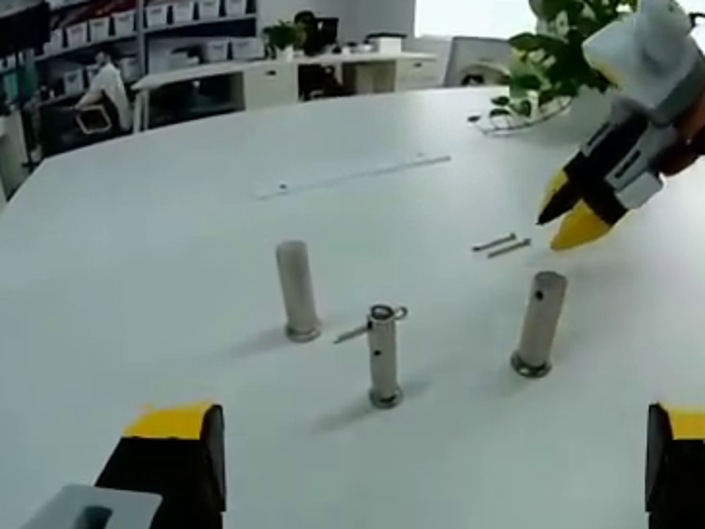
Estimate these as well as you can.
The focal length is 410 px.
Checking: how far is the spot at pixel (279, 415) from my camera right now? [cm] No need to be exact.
22 centimetres
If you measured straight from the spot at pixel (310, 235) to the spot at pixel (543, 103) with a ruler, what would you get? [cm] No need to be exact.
58 centimetres
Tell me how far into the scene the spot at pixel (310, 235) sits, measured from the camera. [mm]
399 millimetres
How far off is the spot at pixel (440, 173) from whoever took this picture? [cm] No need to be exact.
54 centimetres
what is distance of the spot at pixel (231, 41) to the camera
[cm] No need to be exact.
439 centimetres
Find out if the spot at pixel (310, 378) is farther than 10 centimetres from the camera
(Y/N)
Y
